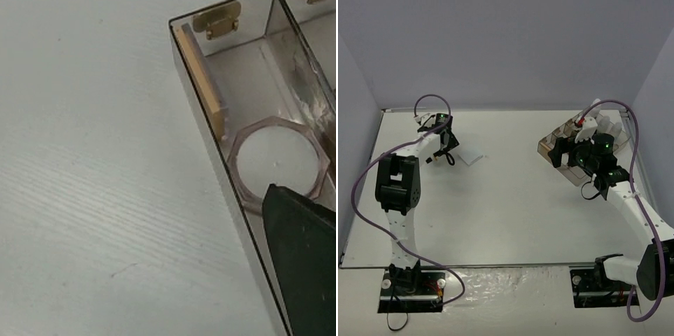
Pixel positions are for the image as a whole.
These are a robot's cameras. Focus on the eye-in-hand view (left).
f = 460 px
What's the camera depth reading for the round pink compact at pixel [276, 158]?
Options: 0.072 m | 0.151 m | 0.319 m
0.319 m
What's the distance to the tray at pixel [220, 103] from the camera position?
Options: 0.134 m | 0.292 m
0.292 m
What's the range from the camera to pixel [201, 36]?
Options: 0.342 m | 1.215 m | 2.288 m | 0.645 m
0.342 m
How far does pixel [4, 5] lie from the point of view of this shot?
Options: 0.142 m | 0.239 m | 0.400 m
0.400 m
